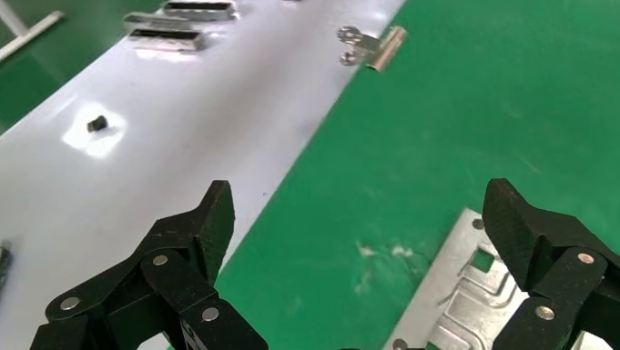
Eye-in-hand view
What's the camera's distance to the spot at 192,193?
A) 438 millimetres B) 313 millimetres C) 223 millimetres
A
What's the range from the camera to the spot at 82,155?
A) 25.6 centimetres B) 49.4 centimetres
B
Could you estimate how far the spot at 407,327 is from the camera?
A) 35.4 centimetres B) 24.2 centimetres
B
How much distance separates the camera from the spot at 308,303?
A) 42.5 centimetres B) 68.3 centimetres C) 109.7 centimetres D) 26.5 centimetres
D
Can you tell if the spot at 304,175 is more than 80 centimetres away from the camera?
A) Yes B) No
B
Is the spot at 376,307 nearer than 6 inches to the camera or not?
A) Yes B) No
B
